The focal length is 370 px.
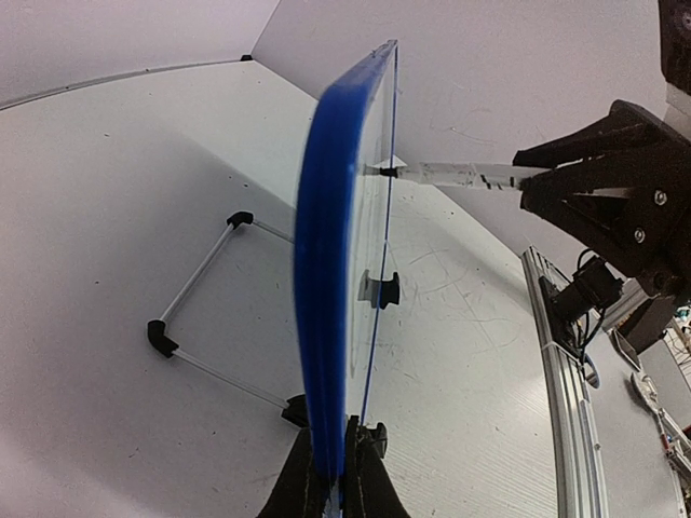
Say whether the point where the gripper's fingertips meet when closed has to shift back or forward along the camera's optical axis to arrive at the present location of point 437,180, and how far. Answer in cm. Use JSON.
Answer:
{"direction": "forward", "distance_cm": 4.0}

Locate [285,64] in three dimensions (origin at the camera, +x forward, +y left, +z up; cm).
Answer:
(71.2, 10.8, 40.2)

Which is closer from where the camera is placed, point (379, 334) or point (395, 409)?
point (395, 409)

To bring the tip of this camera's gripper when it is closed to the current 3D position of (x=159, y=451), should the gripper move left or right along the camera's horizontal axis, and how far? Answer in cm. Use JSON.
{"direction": "left", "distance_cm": 10.0}

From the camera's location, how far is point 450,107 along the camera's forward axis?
2.141ft

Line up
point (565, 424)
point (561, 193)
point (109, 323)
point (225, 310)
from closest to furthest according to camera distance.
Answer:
point (561, 193)
point (109, 323)
point (225, 310)
point (565, 424)

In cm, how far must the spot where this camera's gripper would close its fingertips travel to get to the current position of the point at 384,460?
18.1

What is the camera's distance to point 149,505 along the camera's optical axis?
0.475 feet

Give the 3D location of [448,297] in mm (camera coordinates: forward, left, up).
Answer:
(442, -140, -56)

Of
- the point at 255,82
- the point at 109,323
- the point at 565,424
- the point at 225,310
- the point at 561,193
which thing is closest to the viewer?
the point at 561,193

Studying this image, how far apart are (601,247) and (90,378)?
27.8cm

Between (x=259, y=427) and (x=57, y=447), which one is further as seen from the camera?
(x=259, y=427)

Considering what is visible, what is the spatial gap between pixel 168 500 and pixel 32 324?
0.434 ft

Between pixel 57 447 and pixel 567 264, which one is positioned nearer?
pixel 57 447

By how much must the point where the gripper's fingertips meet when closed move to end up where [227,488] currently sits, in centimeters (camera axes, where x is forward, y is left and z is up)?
(8.1, 6.3, -8.4)

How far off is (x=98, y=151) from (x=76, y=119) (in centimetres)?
6.1

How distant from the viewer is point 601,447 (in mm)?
395

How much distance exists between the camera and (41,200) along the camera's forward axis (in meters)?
0.226

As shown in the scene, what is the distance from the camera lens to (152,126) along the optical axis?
36.5 cm

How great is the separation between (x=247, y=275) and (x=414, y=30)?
0.582 metres

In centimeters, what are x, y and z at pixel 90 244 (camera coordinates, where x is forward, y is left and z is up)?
(23.1, 18.2, 0.6)

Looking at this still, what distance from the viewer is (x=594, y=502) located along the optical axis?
11.49 inches

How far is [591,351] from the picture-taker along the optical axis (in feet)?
1.974

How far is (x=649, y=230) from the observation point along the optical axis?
125mm

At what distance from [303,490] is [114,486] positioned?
0.509 ft

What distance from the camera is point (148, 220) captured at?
0.913ft

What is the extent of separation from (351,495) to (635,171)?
0.151 metres
